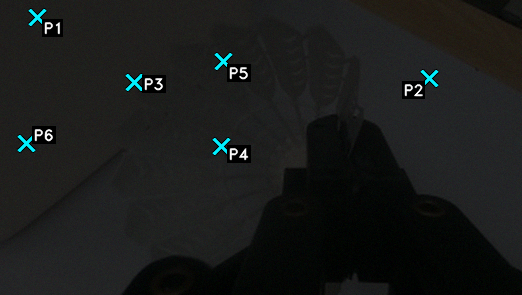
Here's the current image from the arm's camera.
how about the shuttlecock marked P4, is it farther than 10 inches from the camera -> no
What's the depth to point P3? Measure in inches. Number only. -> 8.8
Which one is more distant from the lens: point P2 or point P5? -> point P2
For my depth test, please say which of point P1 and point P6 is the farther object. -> point P6
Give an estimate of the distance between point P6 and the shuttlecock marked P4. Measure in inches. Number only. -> 3.8
